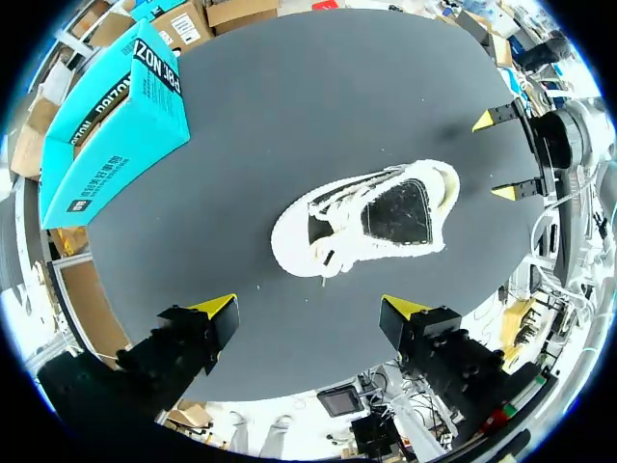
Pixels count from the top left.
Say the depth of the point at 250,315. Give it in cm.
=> Roughly 27.3 centimeters from the viewpoint.
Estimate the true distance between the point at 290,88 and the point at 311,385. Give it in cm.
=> Roughly 49.8 centimeters.
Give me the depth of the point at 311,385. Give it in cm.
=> Around 29.0 centimeters.
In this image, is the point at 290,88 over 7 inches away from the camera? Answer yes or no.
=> Yes
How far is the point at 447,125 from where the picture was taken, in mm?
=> It's 265 millimeters away.
